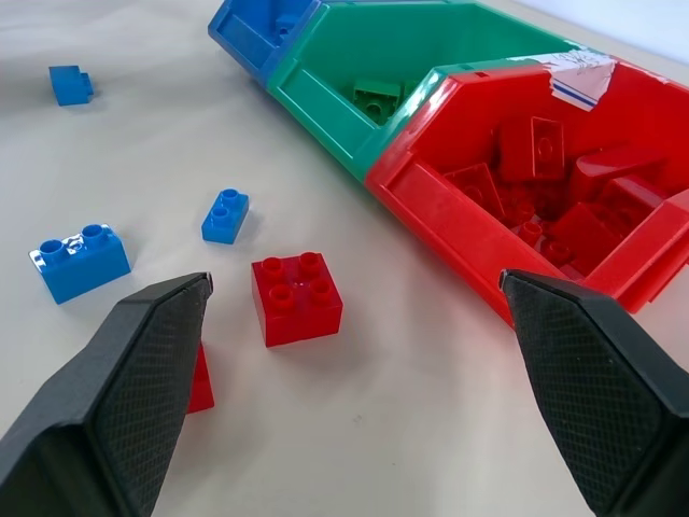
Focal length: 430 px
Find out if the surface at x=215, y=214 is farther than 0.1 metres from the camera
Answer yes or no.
Yes
